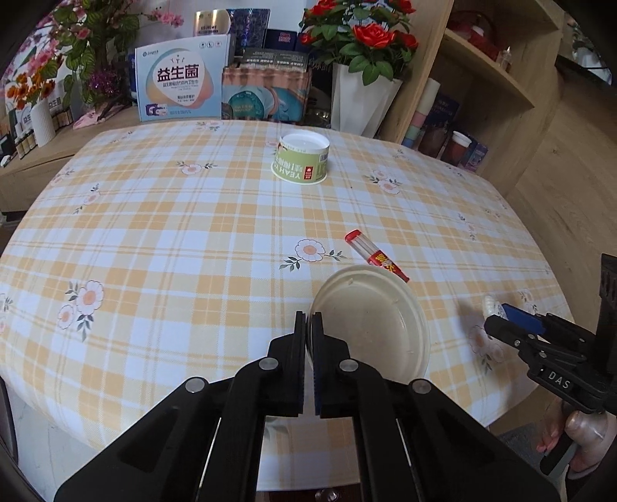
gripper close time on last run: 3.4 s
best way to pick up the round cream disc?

pinch it gently by the rim

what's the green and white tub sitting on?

the checked tablecloth

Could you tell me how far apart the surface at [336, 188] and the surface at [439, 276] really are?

Roughly 187 millimetres.

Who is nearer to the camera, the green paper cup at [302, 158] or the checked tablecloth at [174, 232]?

The checked tablecloth.

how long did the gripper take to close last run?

It took 3.4 s to close.

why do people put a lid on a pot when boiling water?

It traps heat so the water boils faster.

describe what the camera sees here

A black gripper reaches over a table with a yellow and white checked cloth, holding a few small items, with boxes and flowers behind and a hand on a second gripper at the right.

